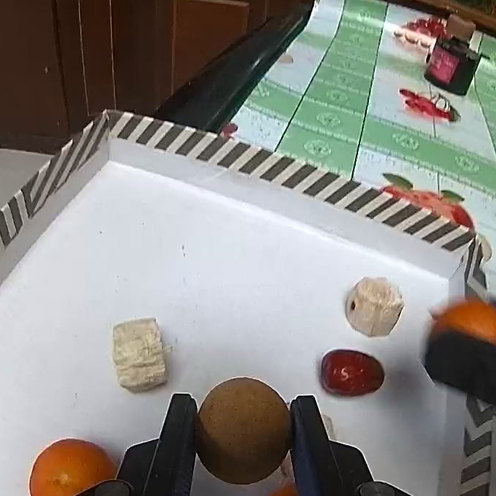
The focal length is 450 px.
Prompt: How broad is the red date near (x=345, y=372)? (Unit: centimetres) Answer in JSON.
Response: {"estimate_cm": 1.9}

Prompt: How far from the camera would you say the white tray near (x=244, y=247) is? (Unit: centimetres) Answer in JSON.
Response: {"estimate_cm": 23.6}

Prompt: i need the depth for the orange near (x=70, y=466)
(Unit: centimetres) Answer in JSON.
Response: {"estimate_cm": 12.9}

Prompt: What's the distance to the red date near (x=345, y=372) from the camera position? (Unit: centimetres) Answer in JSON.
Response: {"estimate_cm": 18.2}

